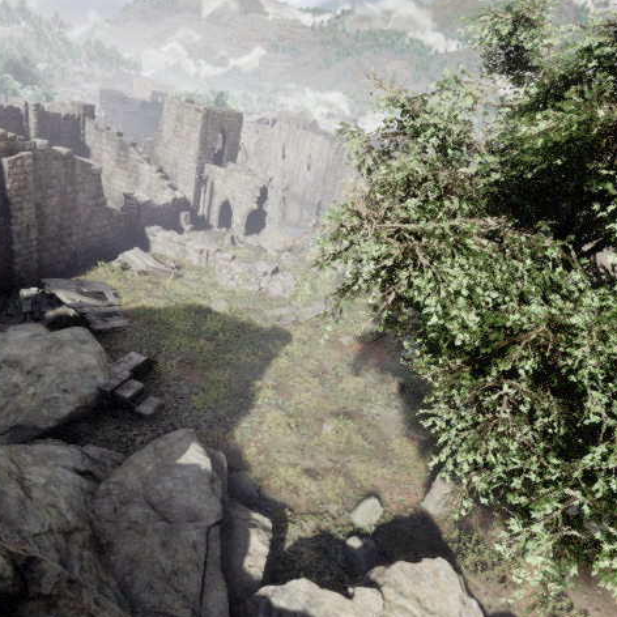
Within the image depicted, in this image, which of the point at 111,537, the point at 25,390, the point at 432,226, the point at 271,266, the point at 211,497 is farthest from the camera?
the point at 271,266

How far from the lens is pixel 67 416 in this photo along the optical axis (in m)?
13.1

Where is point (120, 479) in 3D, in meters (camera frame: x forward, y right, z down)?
(10.24, -4.59, 4.16)

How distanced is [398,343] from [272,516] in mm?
12675

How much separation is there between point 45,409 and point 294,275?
58.8 ft

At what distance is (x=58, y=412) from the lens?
13.0 m

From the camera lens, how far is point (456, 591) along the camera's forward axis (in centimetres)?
828

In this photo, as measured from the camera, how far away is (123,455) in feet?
39.2

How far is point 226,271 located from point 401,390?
540 inches

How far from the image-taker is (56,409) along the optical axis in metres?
13.0

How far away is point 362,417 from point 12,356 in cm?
1232

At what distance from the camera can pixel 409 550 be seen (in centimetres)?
1136

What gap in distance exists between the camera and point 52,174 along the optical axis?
20868 millimetres

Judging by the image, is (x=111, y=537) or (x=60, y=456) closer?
(x=111, y=537)

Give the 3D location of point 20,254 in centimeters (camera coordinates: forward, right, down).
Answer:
(2019, -1414, -268)

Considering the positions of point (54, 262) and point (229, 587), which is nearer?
point (229, 587)

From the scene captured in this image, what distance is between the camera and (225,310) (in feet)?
74.0

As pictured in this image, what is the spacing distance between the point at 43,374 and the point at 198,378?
5373 millimetres

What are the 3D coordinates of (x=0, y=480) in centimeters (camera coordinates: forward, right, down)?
(772, -571, 318)

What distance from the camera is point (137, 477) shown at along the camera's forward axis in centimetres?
1032

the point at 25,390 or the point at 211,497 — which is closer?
the point at 211,497

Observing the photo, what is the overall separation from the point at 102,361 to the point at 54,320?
570 centimetres

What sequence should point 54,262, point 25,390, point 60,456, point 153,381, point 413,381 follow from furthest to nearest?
1. point 54,262
2. point 413,381
3. point 153,381
4. point 25,390
5. point 60,456
